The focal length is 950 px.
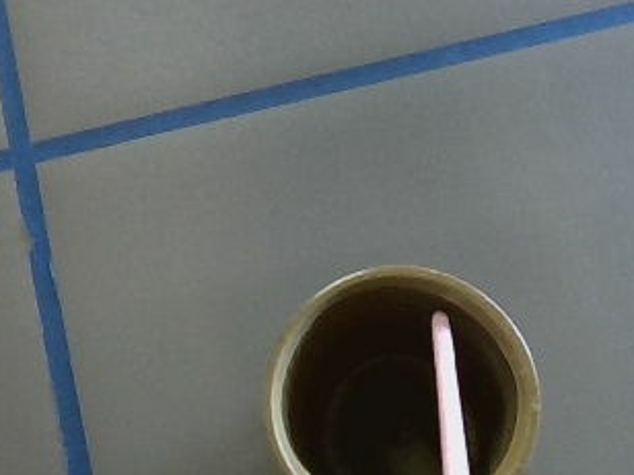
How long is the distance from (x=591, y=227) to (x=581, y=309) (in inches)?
1.51

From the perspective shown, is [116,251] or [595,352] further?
[116,251]

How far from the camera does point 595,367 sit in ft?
1.32

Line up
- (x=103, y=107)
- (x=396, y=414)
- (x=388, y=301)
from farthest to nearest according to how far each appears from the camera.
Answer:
(x=103, y=107) → (x=396, y=414) → (x=388, y=301)

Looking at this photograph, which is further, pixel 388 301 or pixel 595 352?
pixel 595 352

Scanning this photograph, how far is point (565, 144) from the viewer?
1.422 feet

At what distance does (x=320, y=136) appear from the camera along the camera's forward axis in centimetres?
44.3

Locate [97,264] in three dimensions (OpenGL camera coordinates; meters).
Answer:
(-0.097, -0.012, -0.433)

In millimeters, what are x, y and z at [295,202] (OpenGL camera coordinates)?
(-9, 16, -435)

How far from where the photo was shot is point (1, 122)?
0.46 m

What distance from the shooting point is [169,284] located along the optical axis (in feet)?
1.40

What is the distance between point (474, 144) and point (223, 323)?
0.14 metres

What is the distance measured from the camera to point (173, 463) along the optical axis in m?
0.40

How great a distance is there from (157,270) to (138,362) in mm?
42

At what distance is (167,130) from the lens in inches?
17.68

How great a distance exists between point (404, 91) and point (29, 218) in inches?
7.04

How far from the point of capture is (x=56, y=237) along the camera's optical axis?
438mm

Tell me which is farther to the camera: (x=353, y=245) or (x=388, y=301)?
(x=353, y=245)

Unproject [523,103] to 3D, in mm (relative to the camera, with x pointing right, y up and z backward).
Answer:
(96, 62, -441)

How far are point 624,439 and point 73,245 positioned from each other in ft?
0.84

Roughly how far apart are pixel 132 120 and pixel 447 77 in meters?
0.15

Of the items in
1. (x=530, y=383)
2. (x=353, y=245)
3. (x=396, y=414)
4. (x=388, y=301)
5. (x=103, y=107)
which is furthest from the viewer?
(x=103, y=107)

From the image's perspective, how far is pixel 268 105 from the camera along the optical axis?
450 millimetres
